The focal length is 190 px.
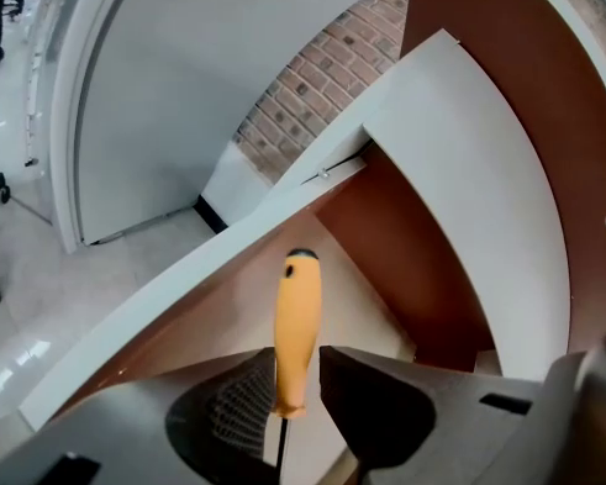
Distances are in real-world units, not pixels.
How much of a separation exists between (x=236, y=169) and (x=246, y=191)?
10.0 centimetres

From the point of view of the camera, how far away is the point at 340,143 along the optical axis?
0.350 ft

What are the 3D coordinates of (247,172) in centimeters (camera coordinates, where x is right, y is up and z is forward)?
(-21.9, 28.3, 70.7)

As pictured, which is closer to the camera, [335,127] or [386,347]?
[335,127]

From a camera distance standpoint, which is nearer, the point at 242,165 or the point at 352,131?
the point at 352,131

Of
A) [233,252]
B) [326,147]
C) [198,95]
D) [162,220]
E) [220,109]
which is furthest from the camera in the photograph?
[162,220]

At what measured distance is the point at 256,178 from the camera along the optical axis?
710 millimetres

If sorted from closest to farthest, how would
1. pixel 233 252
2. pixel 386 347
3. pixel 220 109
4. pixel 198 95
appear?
pixel 233 252 → pixel 386 347 → pixel 198 95 → pixel 220 109

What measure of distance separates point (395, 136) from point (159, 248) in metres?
0.745

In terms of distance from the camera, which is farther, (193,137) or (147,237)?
(147,237)

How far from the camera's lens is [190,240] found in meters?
0.681

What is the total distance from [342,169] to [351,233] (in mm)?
108

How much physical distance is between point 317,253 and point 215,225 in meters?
0.695

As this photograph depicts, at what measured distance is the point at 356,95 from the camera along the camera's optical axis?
512 millimetres

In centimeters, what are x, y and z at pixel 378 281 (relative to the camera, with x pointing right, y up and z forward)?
(10.7, -5.5, 25.0)

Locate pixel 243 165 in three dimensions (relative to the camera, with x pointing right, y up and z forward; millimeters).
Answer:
(-234, 309, 704)

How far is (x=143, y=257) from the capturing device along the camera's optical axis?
51.4cm

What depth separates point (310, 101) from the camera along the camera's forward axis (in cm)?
56.1

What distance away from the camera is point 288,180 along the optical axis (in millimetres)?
125

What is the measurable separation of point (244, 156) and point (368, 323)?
73.4 centimetres

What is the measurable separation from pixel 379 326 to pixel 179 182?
72.7 cm

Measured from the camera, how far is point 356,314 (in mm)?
227

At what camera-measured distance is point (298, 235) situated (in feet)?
0.742
